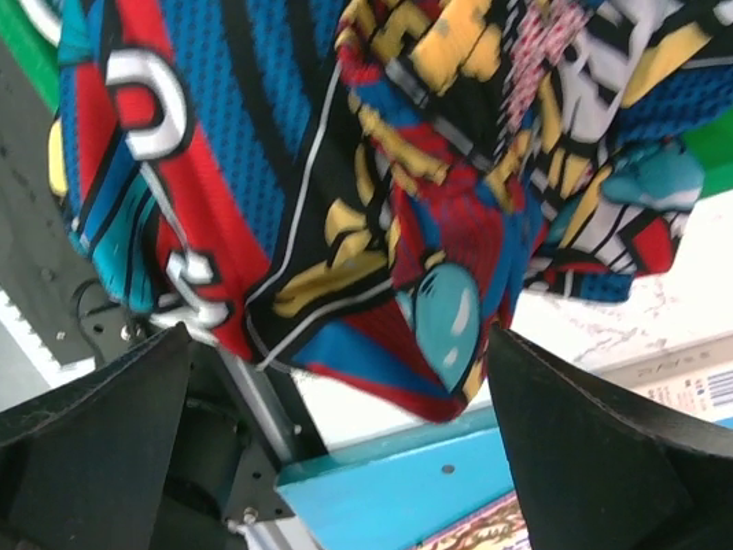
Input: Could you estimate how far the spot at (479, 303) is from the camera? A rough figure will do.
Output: 16 cm
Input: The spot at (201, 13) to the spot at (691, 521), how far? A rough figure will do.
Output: 14 cm
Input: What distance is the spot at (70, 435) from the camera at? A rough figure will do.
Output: 8 cm
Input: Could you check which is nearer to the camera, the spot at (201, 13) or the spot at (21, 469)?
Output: the spot at (21, 469)
